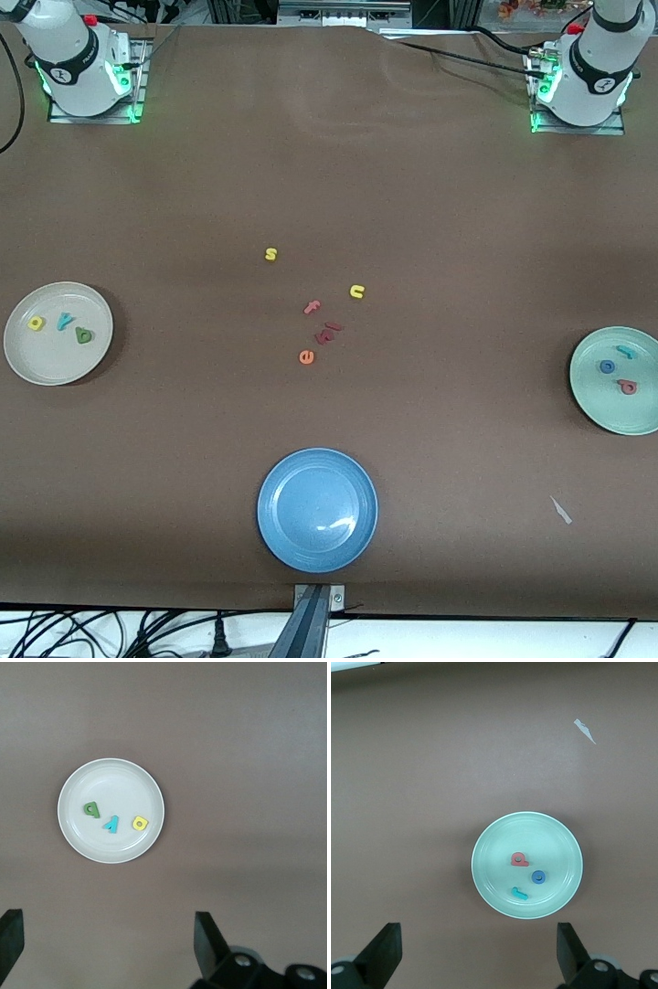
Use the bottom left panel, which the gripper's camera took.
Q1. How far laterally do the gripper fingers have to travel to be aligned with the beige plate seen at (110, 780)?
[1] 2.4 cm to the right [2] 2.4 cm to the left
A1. 2

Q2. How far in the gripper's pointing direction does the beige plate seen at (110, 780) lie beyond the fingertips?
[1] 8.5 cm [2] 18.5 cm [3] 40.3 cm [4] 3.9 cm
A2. 3

